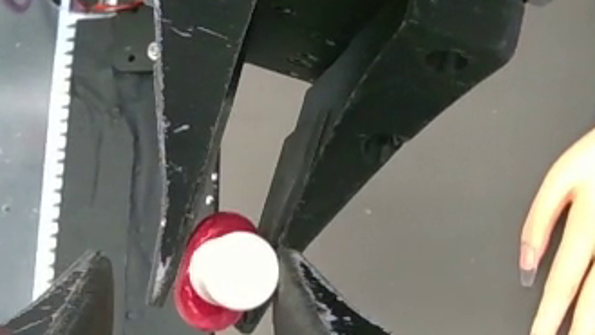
Query: lateral delta fingertips to the white cap
Measure in centimeters.
Result: right 0.8cm
